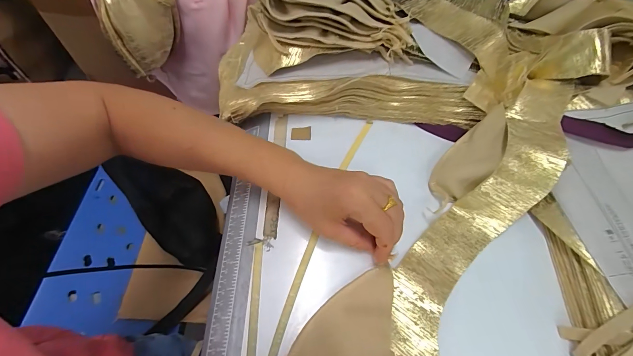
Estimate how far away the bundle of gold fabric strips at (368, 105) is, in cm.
37.9
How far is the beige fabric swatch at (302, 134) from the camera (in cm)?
38.0
